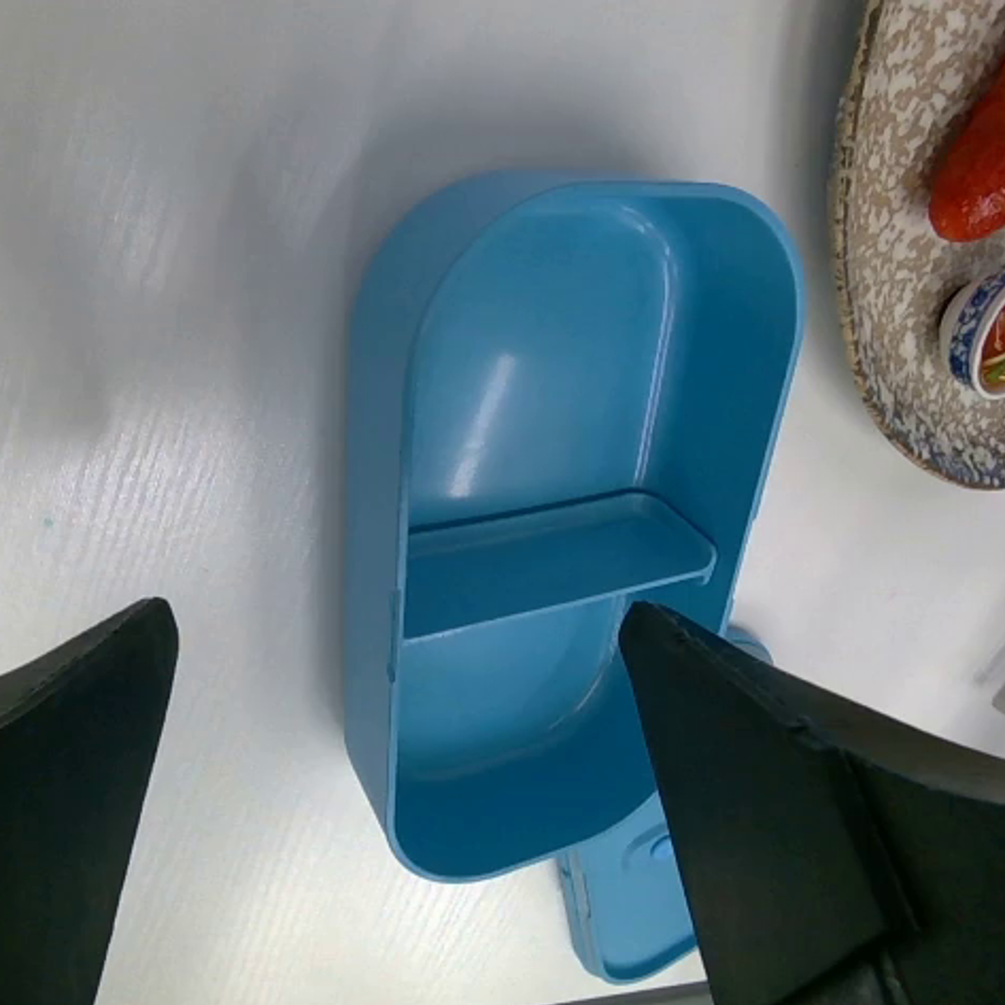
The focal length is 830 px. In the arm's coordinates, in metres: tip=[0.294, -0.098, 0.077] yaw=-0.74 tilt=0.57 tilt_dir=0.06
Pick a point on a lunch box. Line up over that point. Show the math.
Lunch box: pixel (583, 513)
Going straight down, the gripper lands at: (294, 481)
Gap right in the picture ~ 0.083 m
Gap up in the picture ~ -0.021 m
Picture right, in the arm's axes = (cos(yaw), sin(yaw)) = (cos(-0.74), sin(-0.74)) = (0.738, -0.674)
Picture up, in the arm's axes = (-sin(yaw), cos(yaw)) = (0.674, 0.738)
Move = gap right * picture right + gap up * picture up = 0.083 * (0.738, -0.674) + (-0.021) * (0.674, 0.738) = (0.047, -0.071) m
Goal = tip + move = (0.294, -0.098) + (0.047, -0.071) = (0.341, -0.169) m
Length of the move = sqrt(0.047**2 + (-0.071)**2) = 0.085 m
Lined up to begin with (within 0.02 m)? 0.085 >= 0.02, so no
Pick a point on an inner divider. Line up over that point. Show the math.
Inner divider: pixel (561, 561)
Going straight down, the gripper lands at: (294, 481)
Gap right in the picture ~ 0.067 m
Gap up in the picture ~ -0.026 m
Picture right, in the arm's axes = (cos(yaw), sin(yaw)) = (cos(-0.74), sin(-0.74)) = (0.738, -0.674)
Picture up, in the arm's axes = (-sin(yaw), cos(yaw)) = (0.674, 0.738)
Move = gap right * picture right + gap up * picture up = 0.067 * (0.738, -0.674) + (-0.026) * (0.674, 0.738) = (0.032, -0.064) m
Goal = tip + move = (0.294, -0.098) + (0.032, -0.064) = (0.326, -0.162) m
Length of the move = sqrt(0.032**2 + (-0.064)**2) = 0.072 m
Lined up to begin with (within 0.02 m)? 0.072 >= 0.02, so no
